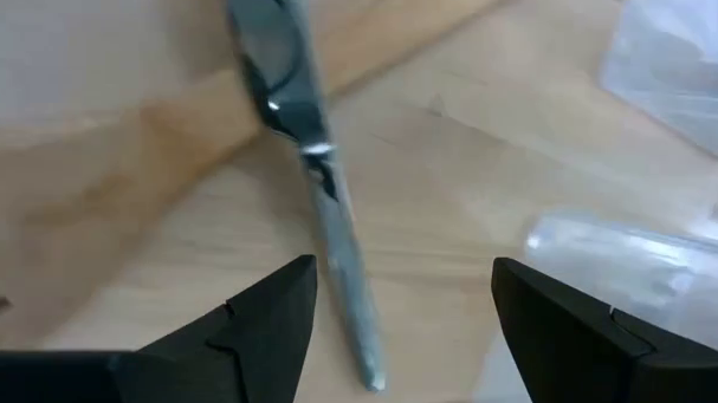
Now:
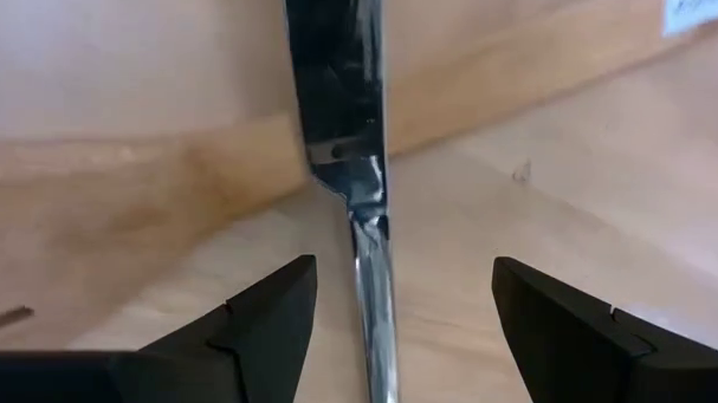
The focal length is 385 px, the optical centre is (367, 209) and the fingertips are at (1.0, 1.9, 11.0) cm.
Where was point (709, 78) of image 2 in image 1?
[551, 13]
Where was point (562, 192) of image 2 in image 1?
[471, 119]
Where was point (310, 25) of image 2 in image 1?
out of view
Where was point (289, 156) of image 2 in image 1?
[239, 110]
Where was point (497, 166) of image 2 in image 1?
[415, 101]
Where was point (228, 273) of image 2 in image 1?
[203, 234]
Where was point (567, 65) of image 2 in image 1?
[445, 5]
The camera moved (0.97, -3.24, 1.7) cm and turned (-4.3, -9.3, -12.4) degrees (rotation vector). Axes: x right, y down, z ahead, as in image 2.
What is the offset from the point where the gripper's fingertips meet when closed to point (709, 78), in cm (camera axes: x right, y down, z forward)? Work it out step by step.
Match in image 1: (551, 13)
Lens distortion: small
Corrected for the turn = (551, 13) rotated by (4.3, 9.3, 12.4) degrees = (694, 10)
Disparity in y = 10 - 78 = -68 px
Pixels from centre = 10 - 209 = -199 px
Depth = (focal length * move down - pixels from centre * move ahead) / disparity = (385 * (-3.24) - (-199) * 1.7) / (-68) = (-1247.4 - (-338.3)) / (-68) = -909.1 / (-68) = 13.4 cm
Right of the camera: about 12.1 cm
Down from the camera: about -4.6 cm
From the fingertips = (right, down, depth) - fingertips = (12.1, -4.6, 13.4) - (1.0, 1.9, 11.0) = (11.1, -6.5, 2.4) cm
Would closing now pinch that exact spot? no
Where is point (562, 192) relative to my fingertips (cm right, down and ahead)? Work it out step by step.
Match in image 1: (471, 119)
Lens distortion: small
Corrected for the turn = (471, 119) rotated by (4.3, 9.3, 12.4) degrees = (566, 115)
Disparity in y = 115 - 192 = -77 px
Pixels from centre = 115 - 209 = -94 px
Depth = (focal length * move down - pixels from centre * move ahead) / disparity = (385 * (-3.24) - (-94) * 1.7) / (-77) = (-1247.4 - (-159.8)) / (-77) = -1087.6 / (-77) = 14.1 cm
Right of the camera = (x - centre x) * depth / focal length = (562 - 367) * 14.1 / 385 = 7.1 cm
Down from the camera = (y - centre y) * depth / focal length = (192 - 209) * 14.1 / 385 = -0.6 cm
From the fingertips = (right, down, depth) - fingertips = (7.1, -0.6, 14.1) - (1.0, 1.9, 11.0) = (6.1, -2.5, 3.1) cm
Would closing now pinch that exact spot? no
